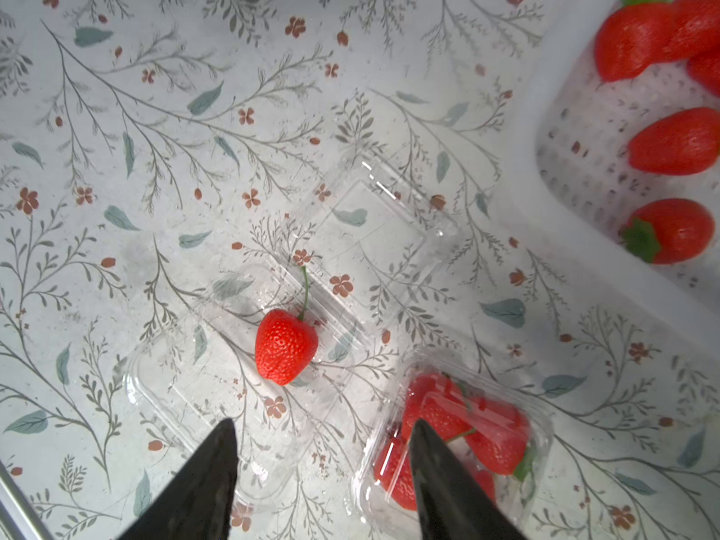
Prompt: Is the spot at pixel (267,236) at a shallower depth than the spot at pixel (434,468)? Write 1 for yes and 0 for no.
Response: 0

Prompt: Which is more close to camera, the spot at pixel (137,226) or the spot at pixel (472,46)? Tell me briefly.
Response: The spot at pixel (137,226), I think.

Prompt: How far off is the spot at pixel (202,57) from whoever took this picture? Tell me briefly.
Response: Somewhere near 23 cm.

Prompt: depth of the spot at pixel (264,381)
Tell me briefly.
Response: That's 22 cm.

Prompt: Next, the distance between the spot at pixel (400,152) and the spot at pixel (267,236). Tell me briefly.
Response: Just about 12 cm.

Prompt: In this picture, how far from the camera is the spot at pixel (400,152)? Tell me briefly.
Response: The spot at pixel (400,152) sits about 24 cm away.

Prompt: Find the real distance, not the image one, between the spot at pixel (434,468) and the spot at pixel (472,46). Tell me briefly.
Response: Best guess: 28 cm.

